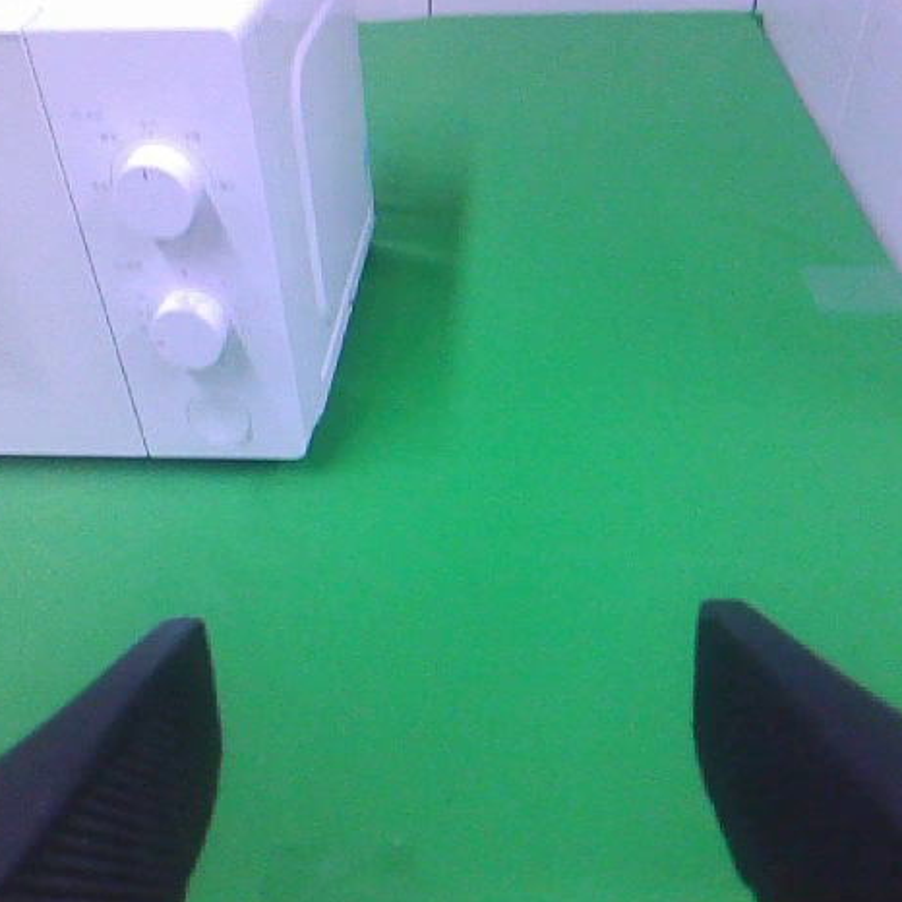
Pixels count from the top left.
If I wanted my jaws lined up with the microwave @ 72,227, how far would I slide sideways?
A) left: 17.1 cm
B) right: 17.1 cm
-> A
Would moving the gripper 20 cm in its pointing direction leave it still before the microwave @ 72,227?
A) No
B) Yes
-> B
